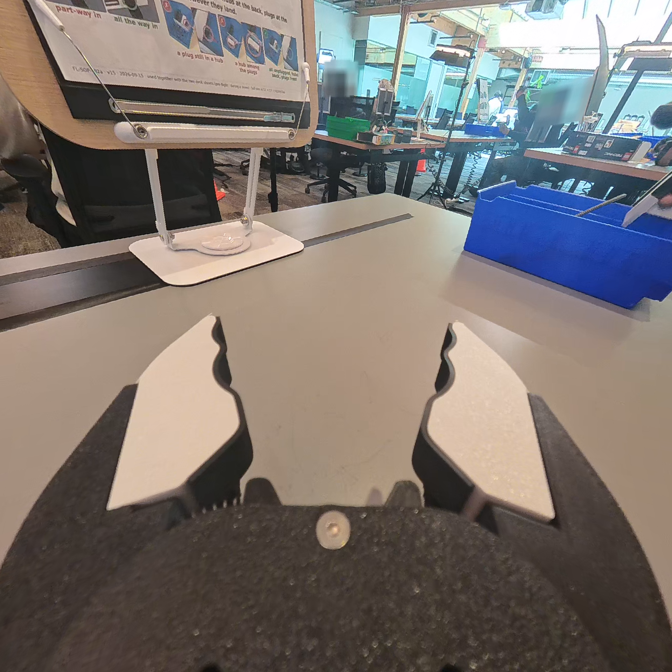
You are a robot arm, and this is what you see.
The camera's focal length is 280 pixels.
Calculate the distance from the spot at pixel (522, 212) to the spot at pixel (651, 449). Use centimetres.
Looks like 36.1 centimetres.
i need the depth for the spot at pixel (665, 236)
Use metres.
0.492 metres or so.
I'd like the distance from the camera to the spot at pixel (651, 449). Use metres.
Approximately 0.235 metres.
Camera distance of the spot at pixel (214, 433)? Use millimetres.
70 millimetres from the camera.
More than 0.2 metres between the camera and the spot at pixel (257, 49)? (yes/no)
Yes
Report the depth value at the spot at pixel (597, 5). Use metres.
Estimated at 4.516 metres.
